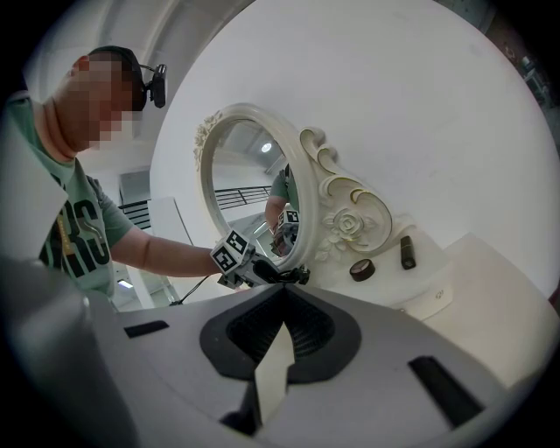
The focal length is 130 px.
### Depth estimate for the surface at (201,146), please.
48.9 centimetres

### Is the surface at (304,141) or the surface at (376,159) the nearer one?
the surface at (376,159)

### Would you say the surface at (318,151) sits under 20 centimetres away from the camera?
nope

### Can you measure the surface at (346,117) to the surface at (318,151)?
9.3 centimetres

